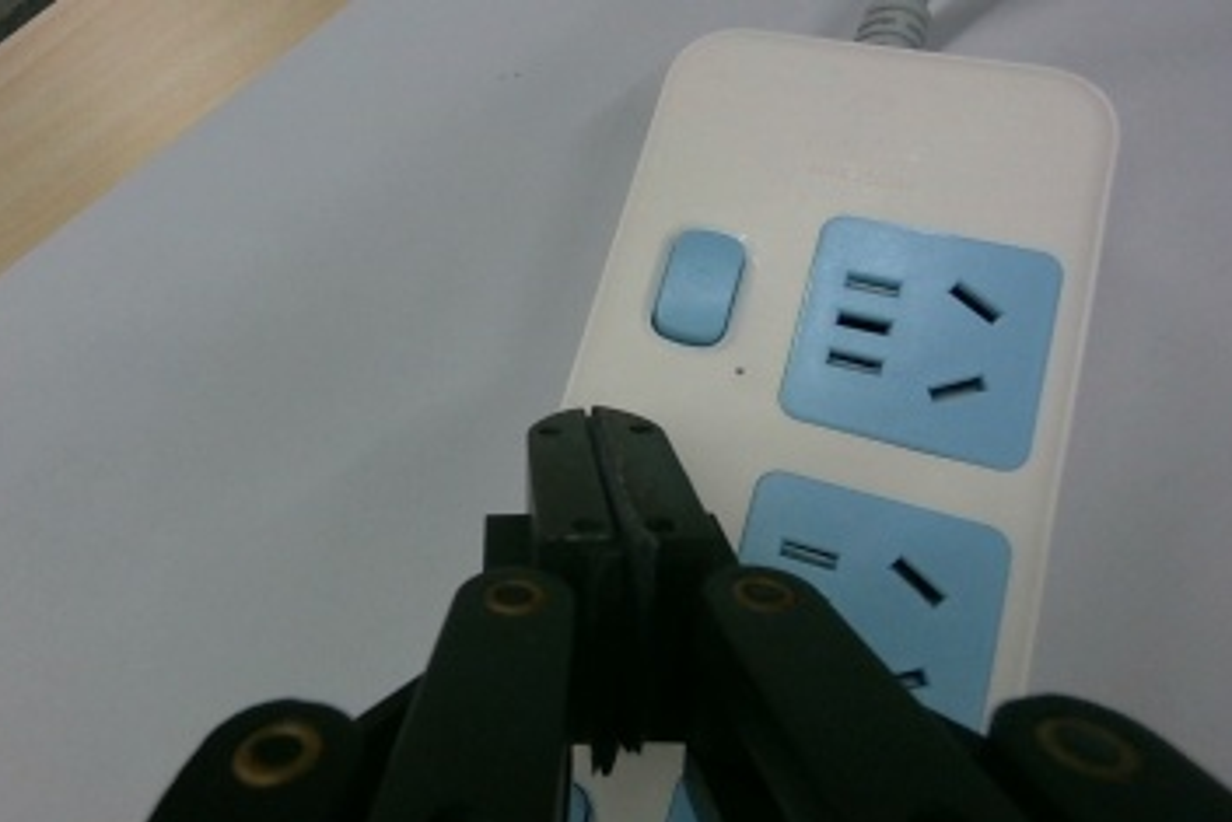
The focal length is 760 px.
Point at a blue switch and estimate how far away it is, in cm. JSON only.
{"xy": [705, 257], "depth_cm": 12.0}
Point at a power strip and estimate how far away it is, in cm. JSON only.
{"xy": [841, 316], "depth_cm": 11.5}
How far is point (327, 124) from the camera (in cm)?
18.2
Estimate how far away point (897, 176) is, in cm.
12.0
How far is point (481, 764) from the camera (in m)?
0.052
